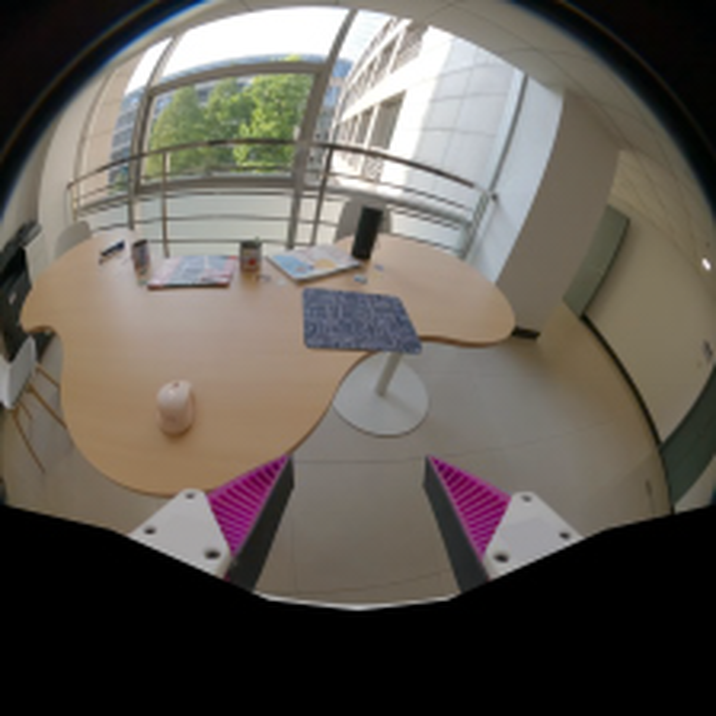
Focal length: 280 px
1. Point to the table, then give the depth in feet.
(193, 346), 1.8 feet
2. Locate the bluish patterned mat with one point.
(359, 321)
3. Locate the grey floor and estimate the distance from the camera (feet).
(576, 401), 6.5 feet
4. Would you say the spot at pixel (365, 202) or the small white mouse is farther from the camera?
the spot at pixel (365, 202)
